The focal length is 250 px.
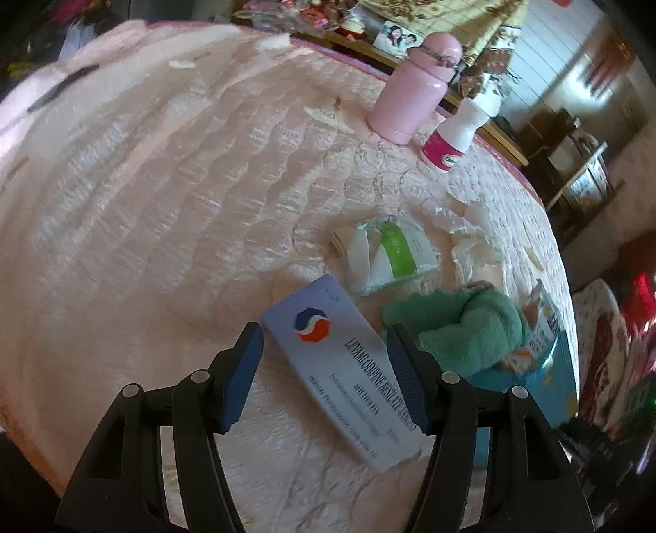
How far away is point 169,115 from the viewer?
190mm

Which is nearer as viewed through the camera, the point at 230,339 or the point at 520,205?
the point at 230,339

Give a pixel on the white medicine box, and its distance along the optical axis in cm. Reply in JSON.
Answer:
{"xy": [340, 381], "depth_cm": 11.5}

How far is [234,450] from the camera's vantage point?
0.326 feet

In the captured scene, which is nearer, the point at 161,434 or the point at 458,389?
the point at 458,389

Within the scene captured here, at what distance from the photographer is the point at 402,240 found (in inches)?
6.98

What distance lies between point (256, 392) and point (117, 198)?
16.9cm

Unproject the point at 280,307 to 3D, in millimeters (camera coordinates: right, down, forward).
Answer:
(-23, 20, 128)

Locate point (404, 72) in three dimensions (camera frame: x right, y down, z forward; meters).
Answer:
(0.092, -0.223, 0.215)

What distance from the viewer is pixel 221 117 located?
0.689 ft

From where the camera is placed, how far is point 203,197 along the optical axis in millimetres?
162

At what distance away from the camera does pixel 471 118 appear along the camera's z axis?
0.225 metres

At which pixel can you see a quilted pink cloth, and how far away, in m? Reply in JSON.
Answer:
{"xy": [163, 197], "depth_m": 0.151}

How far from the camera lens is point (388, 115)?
0.869ft

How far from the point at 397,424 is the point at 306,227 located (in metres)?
0.140

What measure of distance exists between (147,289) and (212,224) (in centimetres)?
6.2

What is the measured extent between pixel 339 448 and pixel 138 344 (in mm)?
127

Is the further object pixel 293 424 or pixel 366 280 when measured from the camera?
pixel 366 280

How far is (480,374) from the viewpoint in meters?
0.142
